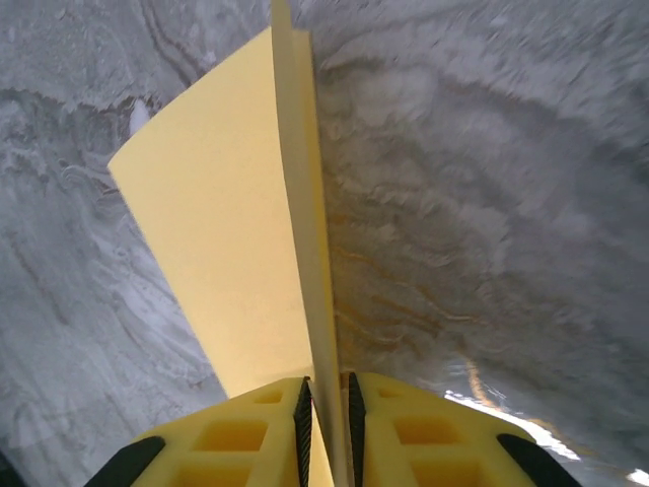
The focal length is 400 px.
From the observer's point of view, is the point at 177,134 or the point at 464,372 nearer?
the point at 464,372

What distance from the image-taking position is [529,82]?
3.54 inches

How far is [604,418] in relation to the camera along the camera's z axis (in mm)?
88

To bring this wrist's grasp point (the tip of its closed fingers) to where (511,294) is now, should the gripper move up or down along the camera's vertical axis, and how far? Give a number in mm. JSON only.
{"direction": "up", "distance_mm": 23}

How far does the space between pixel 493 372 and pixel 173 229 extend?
14.2 cm

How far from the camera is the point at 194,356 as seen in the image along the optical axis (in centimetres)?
18.1

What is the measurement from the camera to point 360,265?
0.122 meters

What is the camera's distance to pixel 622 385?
85mm

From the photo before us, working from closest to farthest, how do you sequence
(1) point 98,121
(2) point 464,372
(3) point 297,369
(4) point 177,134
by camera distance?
(2) point 464,372 → (3) point 297,369 → (4) point 177,134 → (1) point 98,121

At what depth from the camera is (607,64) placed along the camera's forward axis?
0.081 meters

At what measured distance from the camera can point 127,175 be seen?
0.200m

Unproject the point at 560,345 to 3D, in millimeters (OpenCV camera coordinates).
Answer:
(55, 24, 92)

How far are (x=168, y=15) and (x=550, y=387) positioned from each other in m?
0.193

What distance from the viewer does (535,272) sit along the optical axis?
9.3 cm

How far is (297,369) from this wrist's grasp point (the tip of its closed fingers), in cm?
5.1

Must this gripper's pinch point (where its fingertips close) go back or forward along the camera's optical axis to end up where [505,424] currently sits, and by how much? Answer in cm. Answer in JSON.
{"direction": "back", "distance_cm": 2.8}

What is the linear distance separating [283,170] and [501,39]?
0.075m

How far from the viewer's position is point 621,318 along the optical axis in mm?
84

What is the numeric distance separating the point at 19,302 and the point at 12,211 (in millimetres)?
76

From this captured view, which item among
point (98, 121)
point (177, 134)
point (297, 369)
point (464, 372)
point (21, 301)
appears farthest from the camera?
point (21, 301)

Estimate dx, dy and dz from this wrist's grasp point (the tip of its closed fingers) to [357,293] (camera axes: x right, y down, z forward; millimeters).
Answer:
(9, -20, 31)

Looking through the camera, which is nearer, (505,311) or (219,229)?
(505,311)

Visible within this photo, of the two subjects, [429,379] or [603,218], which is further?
[429,379]

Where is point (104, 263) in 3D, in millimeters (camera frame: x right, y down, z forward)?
(-127, 11, 226)

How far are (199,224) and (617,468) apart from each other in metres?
0.154

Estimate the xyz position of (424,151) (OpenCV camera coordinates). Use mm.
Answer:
(27, -25, 107)

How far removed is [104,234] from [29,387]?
0.209m
